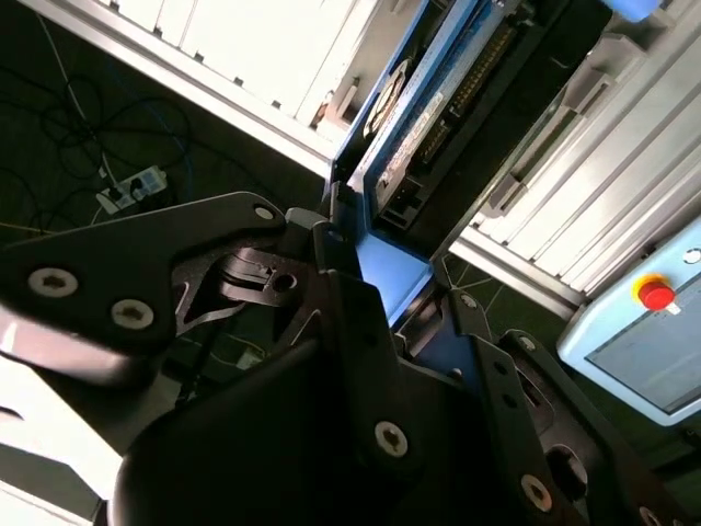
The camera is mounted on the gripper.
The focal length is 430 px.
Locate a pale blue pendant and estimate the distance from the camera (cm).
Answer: [646, 355], 50.1 centimeters
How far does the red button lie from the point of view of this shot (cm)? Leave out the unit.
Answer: 43.5
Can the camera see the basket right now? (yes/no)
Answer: no
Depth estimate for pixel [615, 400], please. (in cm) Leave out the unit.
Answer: 170.2
